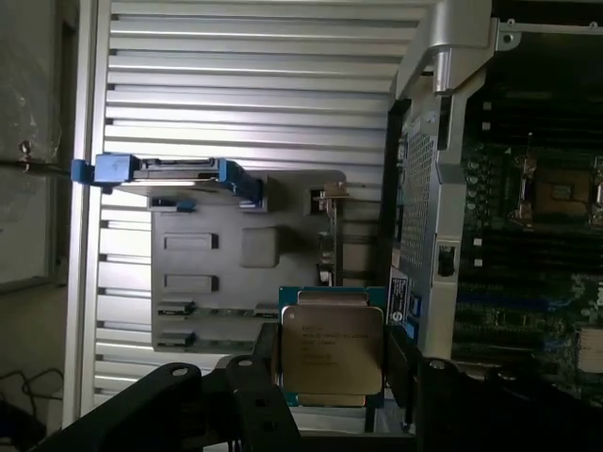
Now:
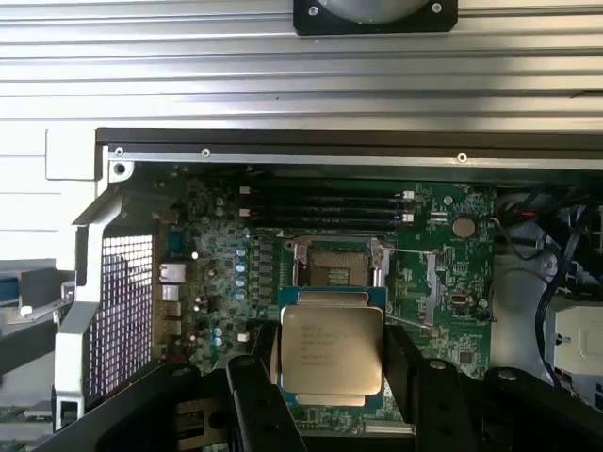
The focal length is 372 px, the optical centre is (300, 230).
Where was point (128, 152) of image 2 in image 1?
[518, 22]
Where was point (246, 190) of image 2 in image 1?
[488, 106]
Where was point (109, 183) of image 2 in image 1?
[495, 51]
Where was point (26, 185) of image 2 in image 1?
[248, 100]
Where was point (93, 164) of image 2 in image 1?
[487, 31]
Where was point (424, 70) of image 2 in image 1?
out of view
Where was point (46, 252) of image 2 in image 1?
[265, 165]
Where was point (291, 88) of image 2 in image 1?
hidden
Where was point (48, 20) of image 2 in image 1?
out of view
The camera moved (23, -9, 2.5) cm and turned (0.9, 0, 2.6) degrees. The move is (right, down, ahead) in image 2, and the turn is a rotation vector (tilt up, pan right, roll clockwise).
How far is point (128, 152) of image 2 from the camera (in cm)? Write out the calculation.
Match in image 1: (518, 22)
Lens distortion: small
With the camera's turn undone = (518, 22) rotated by (-0.9, 0, -2.6) degrees = (507, 20)
Parallax in x = 507 - 128 = 379 px
Pixels from centre = 507 - 300 = 207 px
Depth = (focal length · move right - pixels from centre · move ahead) / parallax = (372 · 23 - 207 · 2.5) / 379 = (8556 - 517.5) / 379 = 8038.5 / 379 = 21.2 cm
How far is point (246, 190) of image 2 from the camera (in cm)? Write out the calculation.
Match in image 1: (488, 106)
Lens distortion: small
With the camera's turn undone = (488, 106) rotated by (-0.9, 0, -2.6) degrees = (481, 104)
Parallax in x = 481 - 246 = 235 px
Pixels from centre = 481 - 300 = 181 px
Depth = (focal length · move right - pixels from centre · move ahead) / parallax = (372 · 23 - 181 · 2.5) / 235 = (8556 - 452.5) / 235 = 8103.5 / 235 = 34.5 cm
